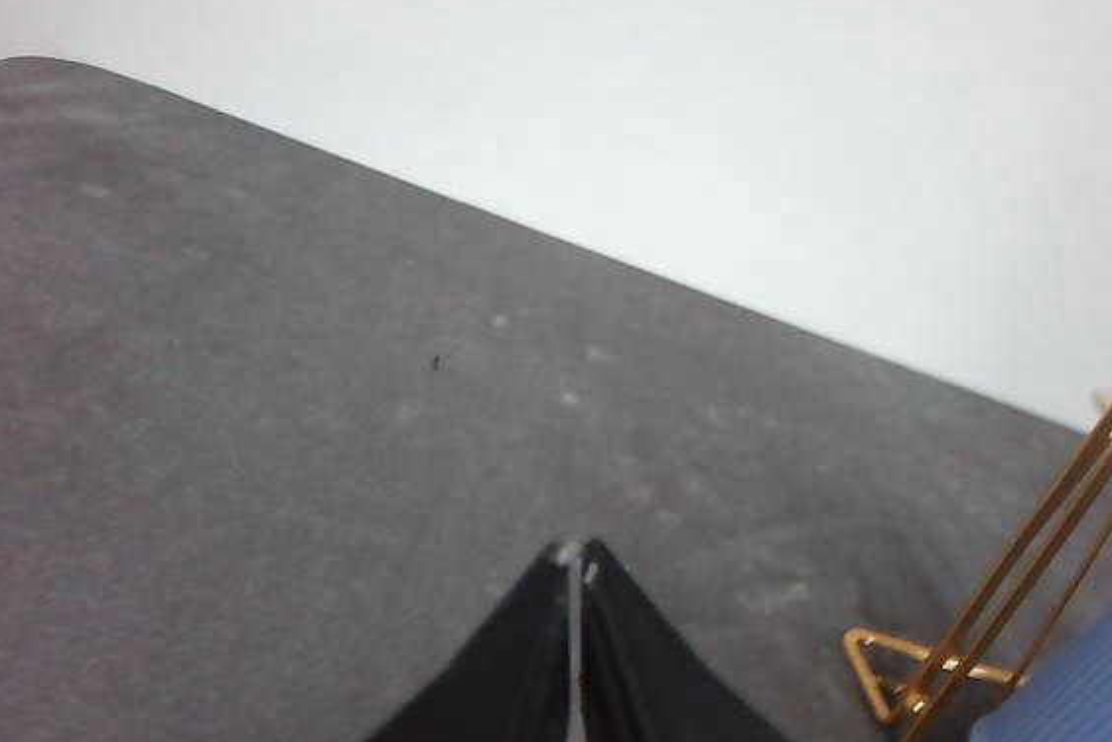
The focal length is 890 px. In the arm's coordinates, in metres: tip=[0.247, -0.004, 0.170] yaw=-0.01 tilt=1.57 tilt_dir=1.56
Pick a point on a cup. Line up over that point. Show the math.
Cup: at (1105, 729)
Where the gripper would land: below the picture
Gap right in the picture ~ 0.188 m
Gap up in the picture ~ 0.101 m
Picture right, in the arm's axes = (cos(yaw), sin(yaw)) = (cos(-0.01), sin(-0.01)) = (1.000, -0.010)
Picture up, in the arm's axes = (-sin(yaw), cos(yaw)) = (0.010, 1.000)
Move = gap right * picture right + gap up * picture up = 0.188 * (1.000, -0.010) + 0.101 * (0.010, 1.000) = (0.189, 0.099) m
Target = tip + move = (0.247, -0.004) + (0.189, 0.099) = (0.436, 0.095) m
Length of the move = sqrt(0.189**2 + 0.099**2) = 0.213 m
Lined up to begin with (within 0.02 m)? 0.213 >= 0.02, so no
